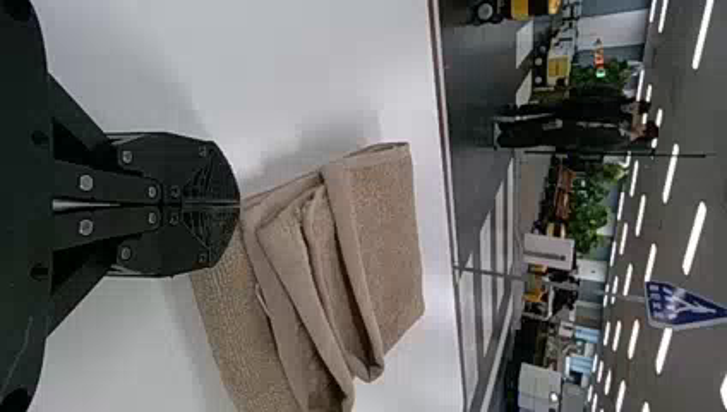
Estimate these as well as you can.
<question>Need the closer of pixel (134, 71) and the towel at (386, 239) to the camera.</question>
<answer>pixel (134, 71)</answer>
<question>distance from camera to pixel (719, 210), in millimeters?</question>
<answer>4920</answer>
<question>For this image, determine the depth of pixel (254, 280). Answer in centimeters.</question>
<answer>22.5</answer>
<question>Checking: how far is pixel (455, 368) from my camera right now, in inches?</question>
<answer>28.7</answer>
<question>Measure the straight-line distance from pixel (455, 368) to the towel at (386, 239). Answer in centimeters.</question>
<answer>52.8</answer>
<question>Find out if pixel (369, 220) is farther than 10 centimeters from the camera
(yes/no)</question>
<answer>Yes.</answer>
